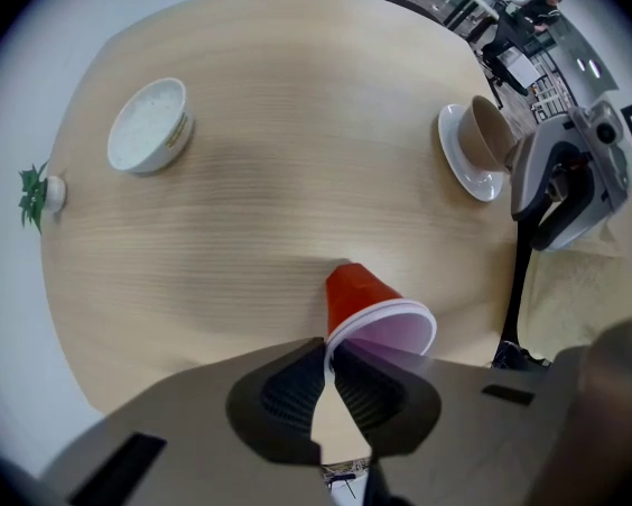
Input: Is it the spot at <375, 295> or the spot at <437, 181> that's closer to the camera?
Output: the spot at <375, 295>
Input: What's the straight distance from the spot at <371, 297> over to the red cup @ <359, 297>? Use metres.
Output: 0.009 m
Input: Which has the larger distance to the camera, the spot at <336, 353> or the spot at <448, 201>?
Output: the spot at <448, 201>
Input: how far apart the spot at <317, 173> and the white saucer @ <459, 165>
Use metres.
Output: 0.193 m
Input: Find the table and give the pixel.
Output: <298, 172>
